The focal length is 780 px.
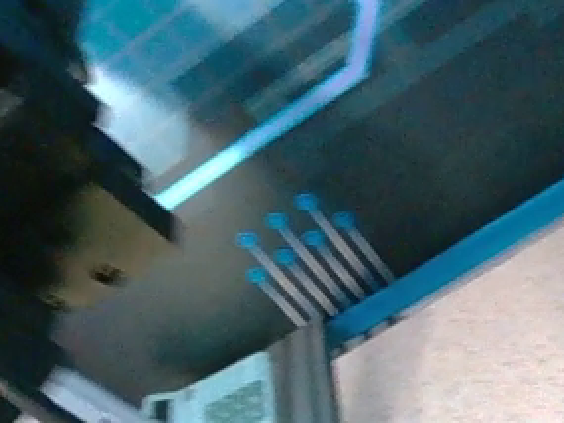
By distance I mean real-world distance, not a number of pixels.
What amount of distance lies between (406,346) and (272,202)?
0.195 metres

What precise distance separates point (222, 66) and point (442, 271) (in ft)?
0.957

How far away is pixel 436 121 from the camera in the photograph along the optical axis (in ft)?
2.420

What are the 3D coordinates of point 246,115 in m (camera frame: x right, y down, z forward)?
(-0.031, -0.086, 0.737)

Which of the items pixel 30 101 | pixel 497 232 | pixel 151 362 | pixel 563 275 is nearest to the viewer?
pixel 30 101

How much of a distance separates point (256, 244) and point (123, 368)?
0.715ft

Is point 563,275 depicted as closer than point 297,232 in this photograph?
Yes

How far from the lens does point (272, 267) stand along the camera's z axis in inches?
32.03

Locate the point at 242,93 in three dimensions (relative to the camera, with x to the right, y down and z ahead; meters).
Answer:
(-0.033, -0.104, 0.726)

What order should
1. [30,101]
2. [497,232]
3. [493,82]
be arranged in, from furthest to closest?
[497,232] → [493,82] → [30,101]

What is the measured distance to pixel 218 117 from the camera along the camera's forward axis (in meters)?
0.738

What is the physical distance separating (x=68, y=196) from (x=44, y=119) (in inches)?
0.65

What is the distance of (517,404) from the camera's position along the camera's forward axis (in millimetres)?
573

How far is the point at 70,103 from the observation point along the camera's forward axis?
0.509ft

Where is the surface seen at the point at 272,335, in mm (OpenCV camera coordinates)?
(-10, 137, 854)

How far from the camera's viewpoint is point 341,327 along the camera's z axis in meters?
0.819

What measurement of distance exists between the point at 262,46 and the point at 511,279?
30.5cm

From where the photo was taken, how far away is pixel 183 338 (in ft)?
2.808

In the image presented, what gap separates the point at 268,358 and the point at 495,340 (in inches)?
10.76

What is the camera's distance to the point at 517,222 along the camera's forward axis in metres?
0.762

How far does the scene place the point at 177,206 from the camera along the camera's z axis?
0.779 meters

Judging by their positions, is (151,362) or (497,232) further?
(151,362)

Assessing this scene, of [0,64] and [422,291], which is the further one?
[422,291]
